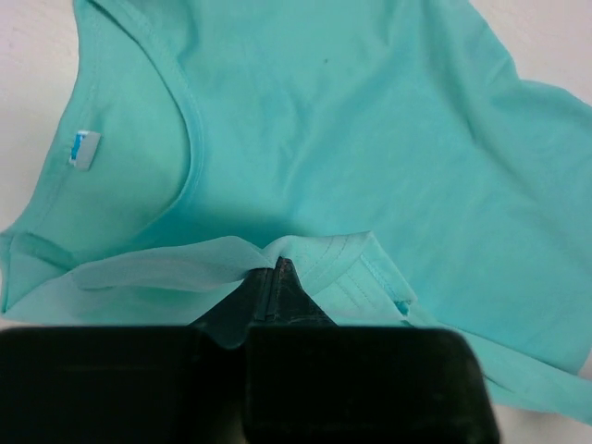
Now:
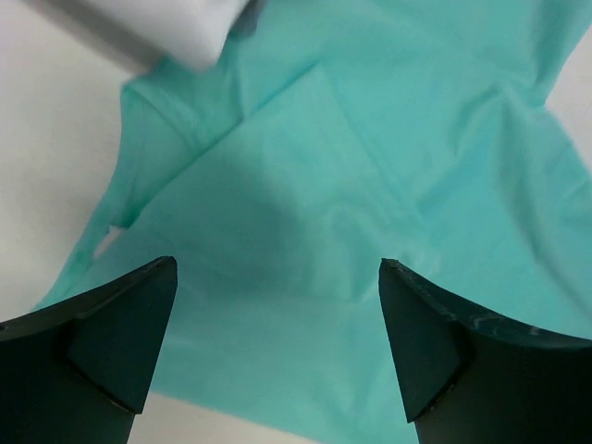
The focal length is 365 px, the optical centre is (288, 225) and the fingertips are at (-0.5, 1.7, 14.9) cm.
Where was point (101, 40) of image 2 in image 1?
out of view
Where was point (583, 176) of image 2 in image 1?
[503, 56]
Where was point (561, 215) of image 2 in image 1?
[489, 94]
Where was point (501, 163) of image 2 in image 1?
[428, 48]
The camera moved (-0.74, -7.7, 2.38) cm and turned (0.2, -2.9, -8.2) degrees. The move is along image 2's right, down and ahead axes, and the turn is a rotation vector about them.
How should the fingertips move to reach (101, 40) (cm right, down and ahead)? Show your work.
Match in image 1: out of view, so can't triangulate
Depth by eye ≈ 19.2 cm
Right of the camera ≈ -10.0 cm
Down from the camera ≈ -9.9 cm
From the fingertips = (right, down, depth) − fingertips = (-10.0, -9.9, 19.2) − (-0.5, 1.7, 14.9) = (-9.5, -11.6, 4.3) cm
If I closed now, would that point be between the fingertips? no
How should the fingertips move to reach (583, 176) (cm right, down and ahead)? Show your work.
Match in image 1: (503, 56)
Lens distortion: small
Without the rotation = (503, 56) rotated by (-0.2, 2.9, 8.2) degrees = (551, 87)
Parallax in y = 87 − 176 = -89 px
Pixels from centre = 87 − 225 = -138 px
Depth = (focal length × move down − pixels from centre × move ahead) ÷ parallax = (365 × (-7.7) − (-138) × 2.38) ÷ (-89) = (-2810.5 − (-328.44)) ÷ (-89) = -2482.06 ÷ (-89) = 27.9 cm
Right of the camera ≈ 22.9 cm
Down from the camera ≈ -3.8 cm
From the fingertips = (right, down, depth) − fingertips = (22.9, -3.8, 27.9) − (-0.5, 1.7, 14.9) = (23.4, -5.5, 13.0) cm
If I closed now, would that point be between the fingertips? no
